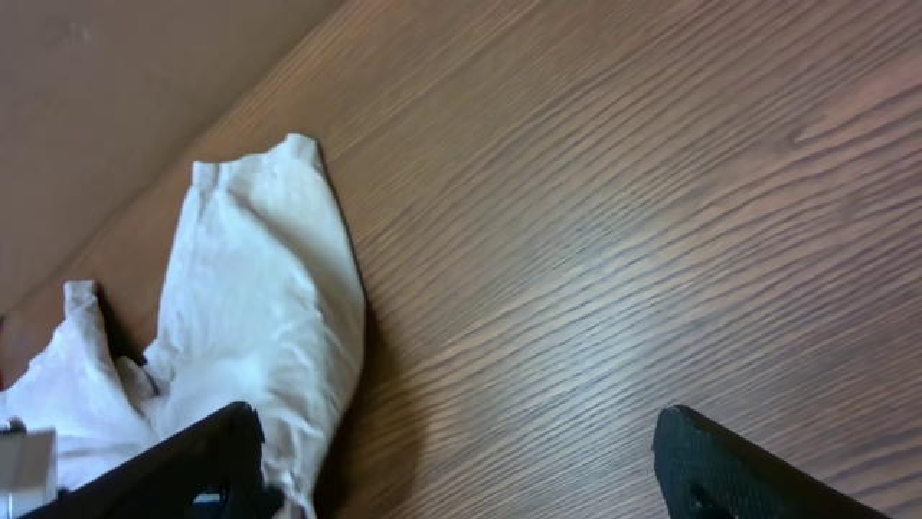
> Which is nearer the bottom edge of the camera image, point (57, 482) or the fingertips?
point (57, 482)
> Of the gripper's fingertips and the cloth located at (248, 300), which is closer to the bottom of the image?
the gripper's fingertips
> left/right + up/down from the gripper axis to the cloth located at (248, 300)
left by 0.191 metres, down by 0.140 metres
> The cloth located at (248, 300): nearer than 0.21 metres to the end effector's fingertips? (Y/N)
N
